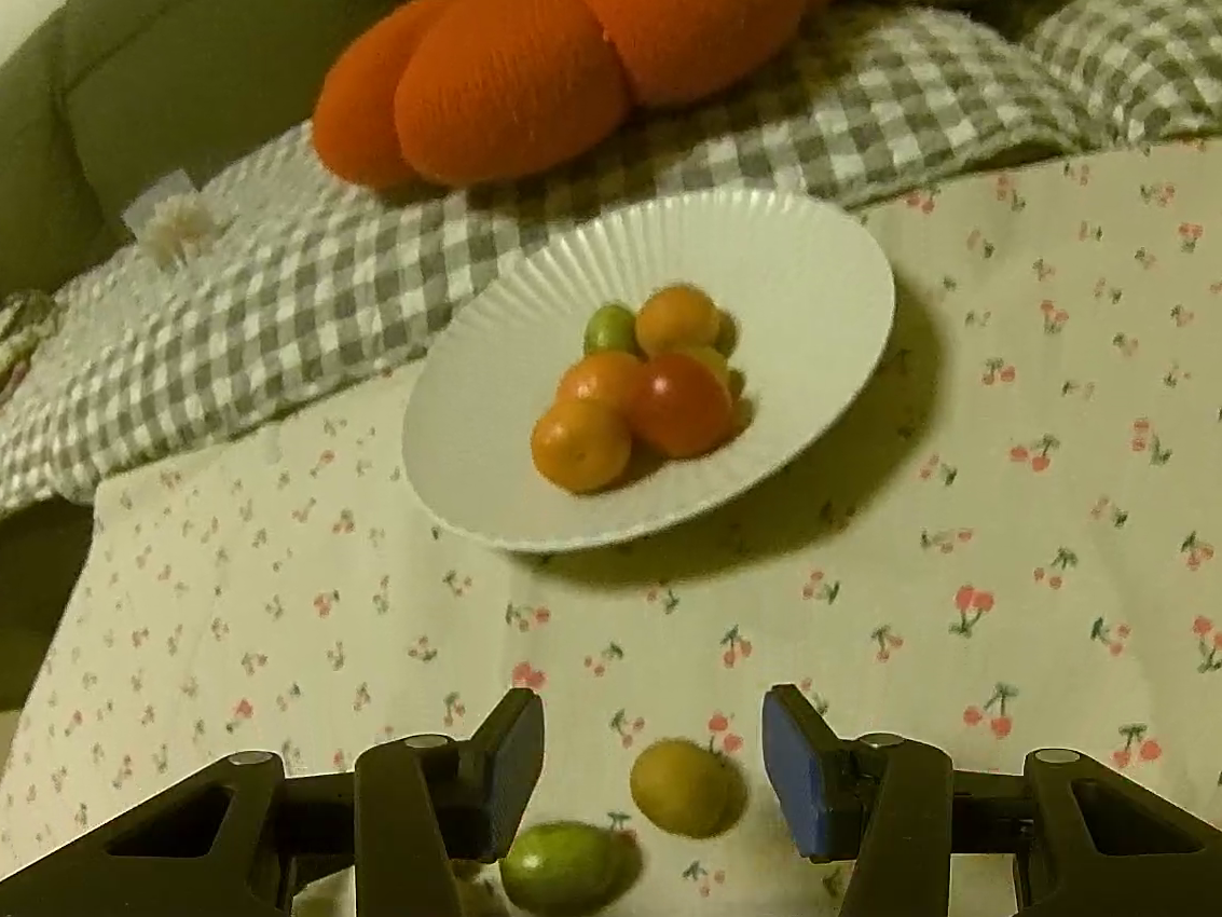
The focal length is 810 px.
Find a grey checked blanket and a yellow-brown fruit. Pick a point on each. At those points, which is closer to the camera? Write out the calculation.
Grey checked blanket: at (274, 284), depth: about 46.3 cm
Yellow-brown fruit: at (687, 785), depth: about 21.4 cm
Compare the depths: 21.4 < 46.3
Closer: yellow-brown fruit
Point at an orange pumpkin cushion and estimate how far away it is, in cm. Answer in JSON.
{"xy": [566, 24], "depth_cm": 34.9}
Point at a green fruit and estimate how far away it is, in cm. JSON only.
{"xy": [562, 860], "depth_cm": 20.7}
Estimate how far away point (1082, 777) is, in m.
0.080
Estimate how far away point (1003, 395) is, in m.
0.279
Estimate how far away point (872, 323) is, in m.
0.277
